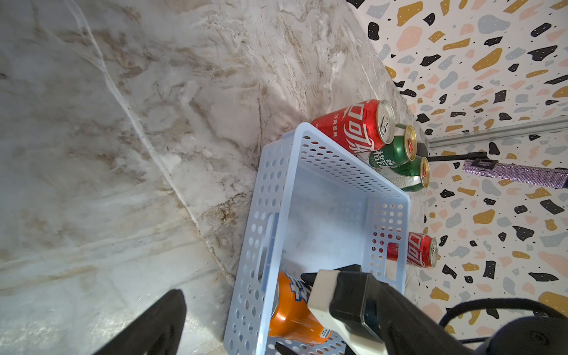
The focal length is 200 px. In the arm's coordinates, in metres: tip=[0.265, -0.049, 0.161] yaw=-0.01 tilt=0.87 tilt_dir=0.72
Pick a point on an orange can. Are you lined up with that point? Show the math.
Orange can: at (294, 324)
Going straight down, the gripper lands at: (186, 245)
Error right in the image ≈ 0.091 m
Error up in the image ≈ -0.080 m
Image right, in the arm's axes = (cos(yaw), sin(yaw)) = (cos(-0.01), sin(-0.01)) = (1.000, -0.010)
Image up, in the arm's axes = (-sin(yaw), cos(yaw)) = (0.010, 1.000)
Move = error right × image right + error up × image up = 0.091 × (1.000, -0.010) + (-0.080) × (0.010, 1.000) = (0.090, -0.081) m
Goal = tip + move = (0.265, -0.049) + (0.090, -0.081) = (0.355, -0.130) m
Distance to move = √(0.090² + (-0.081)²) = 0.121 m
Lined up (within 0.02 m)? 0.121 ≥ 0.02, so no
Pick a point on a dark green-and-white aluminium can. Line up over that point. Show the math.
Dark green-and-white aluminium can: at (409, 175)
Going straight down, the gripper lands at: (186, 245)
Error right in the image ≈ 0.337 m
Error up in the image ≈ 0.080 m
Image right, in the arm's axes = (cos(yaw), sin(yaw)) = (cos(-0.01), sin(-0.01)) = (1.000, -0.010)
Image up, in the arm's axes = (-sin(yaw), cos(yaw)) = (0.010, 1.000)
Move = error right × image right + error up × image up = 0.337 × (1.000, -0.010) + 0.080 × (0.010, 1.000) = (0.338, 0.077) m
Goal = tip + move = (0.265, -0.049) + (0.338, 0.077) = (0.603, 0.028) m
Distance to move = √(0.338² + 0.077²) = 0.347 m
Lined up already (within 0.02 m)? 0.347 ≥ 0.02, so no
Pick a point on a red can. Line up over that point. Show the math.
Red can: at (359, 126)
Going straight down, the gripper lands at: (186, 245)
Error right in the image ≈ 0.176 m
Error up in the image ≈ 0.130 m
Image right, in the arm's axes = (cos(yaw), sin(yaw)) = (cos(-0.01), sin(-0.01)) = (1.000, -0.010)
Image up, in the arm's axes = (-sin(yaw), cos(yaw)) = (0.010, 1.000)
Move = error right × image right + error up × image up = 0.176 × (1.000, -0.010) + 0.130 × (0.010, 1.000) = (0.177, 0.128) m
Goal = tip + move = (0.265, -0.049) + (0.177, 0.128) = (0.442, 0.079) m
Distance to move = √(0.177² + 0.128²) = 0.218 m
Lined up already (within 0.02 m)? 0.218 ≥ 0.02, so no
